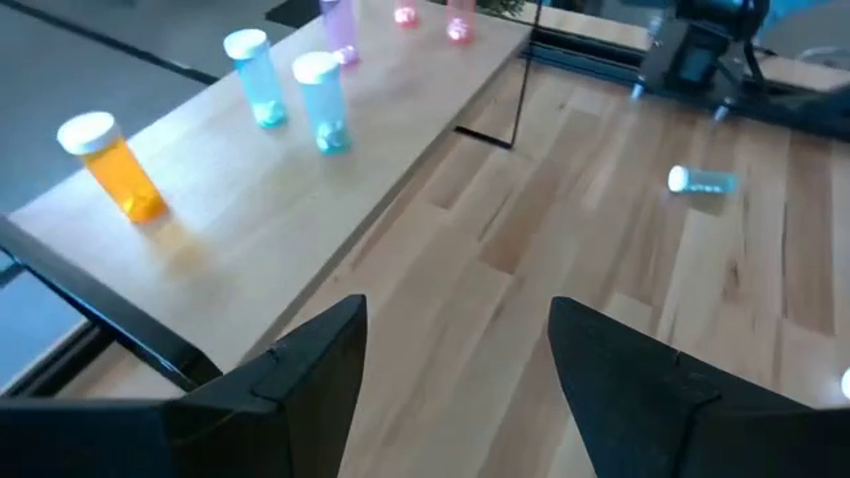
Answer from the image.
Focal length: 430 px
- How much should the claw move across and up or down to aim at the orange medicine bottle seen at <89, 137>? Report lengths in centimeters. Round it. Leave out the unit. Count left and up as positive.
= (+18, +3)
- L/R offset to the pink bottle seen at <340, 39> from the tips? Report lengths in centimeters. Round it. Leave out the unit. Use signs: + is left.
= +8
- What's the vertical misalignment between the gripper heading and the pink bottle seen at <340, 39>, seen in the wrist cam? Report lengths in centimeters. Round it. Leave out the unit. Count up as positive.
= +9
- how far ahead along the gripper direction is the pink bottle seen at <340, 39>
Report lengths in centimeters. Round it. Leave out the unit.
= 30
